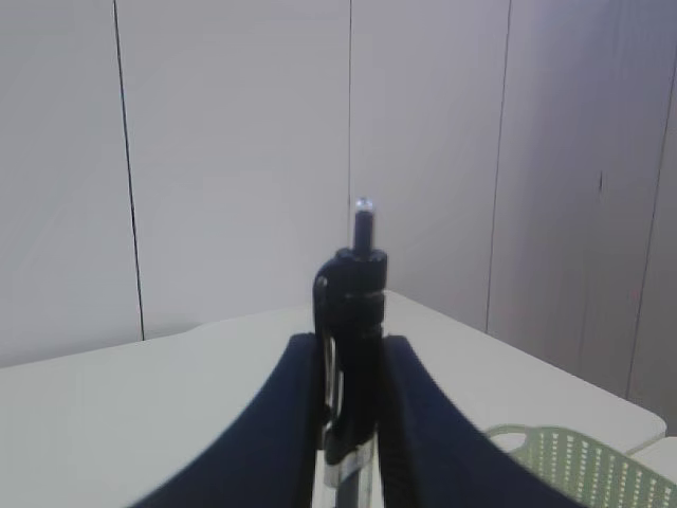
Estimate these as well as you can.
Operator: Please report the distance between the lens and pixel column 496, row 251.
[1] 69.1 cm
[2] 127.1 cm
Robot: 2
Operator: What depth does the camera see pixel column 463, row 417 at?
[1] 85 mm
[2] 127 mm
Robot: 1
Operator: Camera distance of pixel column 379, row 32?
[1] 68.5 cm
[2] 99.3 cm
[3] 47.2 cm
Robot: 2
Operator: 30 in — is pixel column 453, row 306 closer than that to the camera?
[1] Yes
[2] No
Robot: 2
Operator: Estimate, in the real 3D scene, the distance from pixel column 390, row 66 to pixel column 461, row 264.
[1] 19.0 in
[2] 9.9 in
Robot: 1
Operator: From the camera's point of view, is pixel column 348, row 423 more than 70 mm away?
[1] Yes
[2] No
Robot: 1
